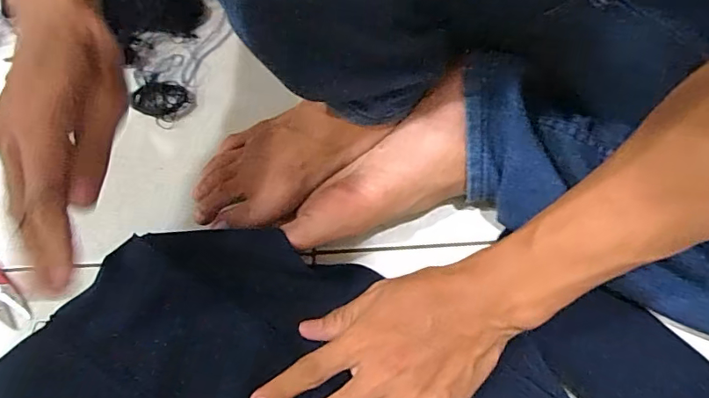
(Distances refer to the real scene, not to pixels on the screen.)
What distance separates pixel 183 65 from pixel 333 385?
0.338m

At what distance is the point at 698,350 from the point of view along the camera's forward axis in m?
0.351

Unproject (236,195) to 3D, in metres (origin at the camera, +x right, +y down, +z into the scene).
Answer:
(-0.093, -0.003, 0.381)

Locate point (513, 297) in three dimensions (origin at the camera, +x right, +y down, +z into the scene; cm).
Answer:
(9.6, 5.9, 30.5)

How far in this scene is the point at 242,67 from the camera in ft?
1.566

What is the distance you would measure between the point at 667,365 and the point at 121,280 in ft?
1.285

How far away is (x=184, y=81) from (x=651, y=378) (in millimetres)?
448

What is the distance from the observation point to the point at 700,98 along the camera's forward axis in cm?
24.7

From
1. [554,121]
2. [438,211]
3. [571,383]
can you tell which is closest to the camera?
[571,383]

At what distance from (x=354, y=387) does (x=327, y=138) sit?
0.578ft

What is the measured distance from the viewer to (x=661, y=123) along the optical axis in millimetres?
263

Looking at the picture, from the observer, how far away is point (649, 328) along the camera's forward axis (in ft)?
1.148

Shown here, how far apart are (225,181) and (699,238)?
309mm

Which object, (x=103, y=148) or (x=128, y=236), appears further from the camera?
(x=128, y=236)

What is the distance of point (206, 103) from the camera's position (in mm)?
459

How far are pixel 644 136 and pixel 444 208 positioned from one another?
0.164 metres

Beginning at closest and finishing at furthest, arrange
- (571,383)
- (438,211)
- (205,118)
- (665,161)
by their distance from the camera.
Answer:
(665,161), (571,383), (438,211), (205,118)

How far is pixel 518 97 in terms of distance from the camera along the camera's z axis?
346mm

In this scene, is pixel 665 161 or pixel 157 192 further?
pixel 157 192

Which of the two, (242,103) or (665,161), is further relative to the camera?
(242,103)

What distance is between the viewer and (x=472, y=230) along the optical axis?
1.320 feet

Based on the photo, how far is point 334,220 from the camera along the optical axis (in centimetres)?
34.6

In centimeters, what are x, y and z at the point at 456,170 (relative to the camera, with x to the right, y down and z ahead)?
(7.7, -2.2, 37.6)
